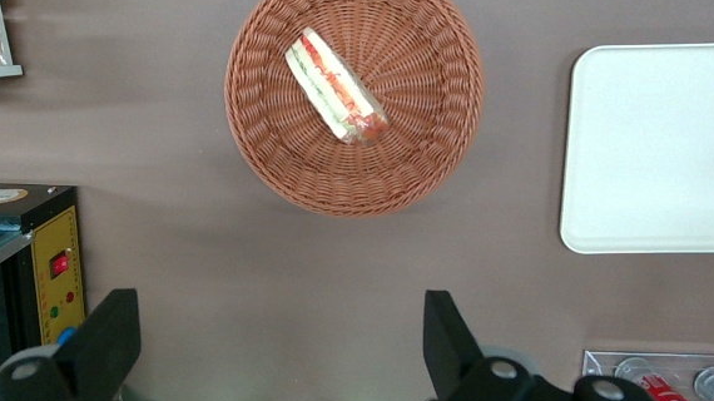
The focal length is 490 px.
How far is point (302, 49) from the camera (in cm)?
55.3
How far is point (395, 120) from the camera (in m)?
0.599
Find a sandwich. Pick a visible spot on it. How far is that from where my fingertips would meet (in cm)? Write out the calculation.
Where the fingertips would meet: at (285, 297), depth ≈ 16.3 cm
Sandwich: at (333, 87), depth ≈ 51.0 cm
Forward = object depth − fingertip depth = 51.0 − 16.3 = 34.7 cm
Right of the fingertips ≈ 2.5 cm
Down from the fingertips ≈ -11.0 cm
Straight-line distance = √(forward² + right² + down²) = √(34.7² + 2.5² + (-11.0)²) = 36.5 cm
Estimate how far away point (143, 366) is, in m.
0.701
